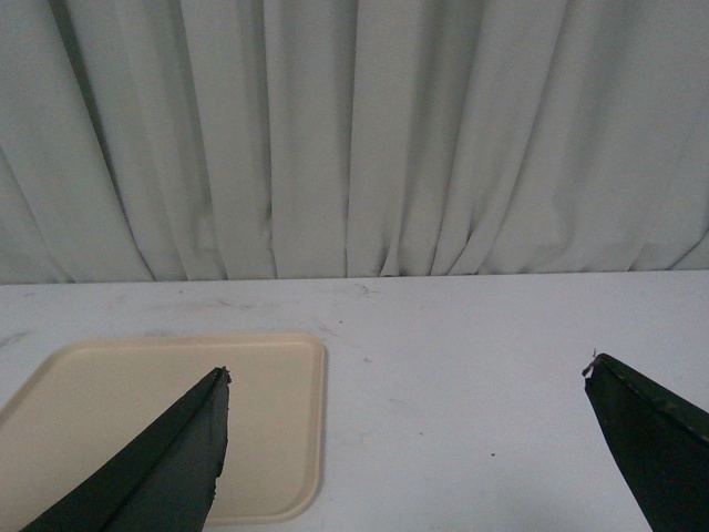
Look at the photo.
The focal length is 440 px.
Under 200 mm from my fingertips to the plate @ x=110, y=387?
no
